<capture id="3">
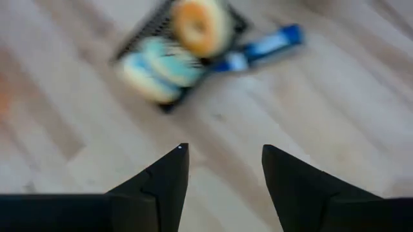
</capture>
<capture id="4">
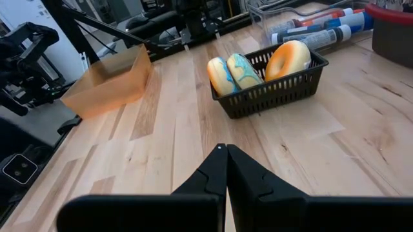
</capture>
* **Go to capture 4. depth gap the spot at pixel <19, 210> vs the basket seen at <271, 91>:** 44mm
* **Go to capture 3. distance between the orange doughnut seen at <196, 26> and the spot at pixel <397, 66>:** 264mm
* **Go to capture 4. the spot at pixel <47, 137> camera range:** 508mm
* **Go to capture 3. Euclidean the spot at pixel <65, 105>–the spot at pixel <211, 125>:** 252mm
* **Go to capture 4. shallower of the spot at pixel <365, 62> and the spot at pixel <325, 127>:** the spot at pixel <325, 127>
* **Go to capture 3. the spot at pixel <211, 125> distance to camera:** 306mm
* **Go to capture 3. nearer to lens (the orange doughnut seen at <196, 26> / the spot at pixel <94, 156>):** the orange doughnut seen at <196, 26>
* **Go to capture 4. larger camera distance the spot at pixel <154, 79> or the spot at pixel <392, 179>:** the spot at pixel <154, 79>
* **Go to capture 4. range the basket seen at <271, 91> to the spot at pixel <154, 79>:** 371mm
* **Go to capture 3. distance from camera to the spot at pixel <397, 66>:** 269mm
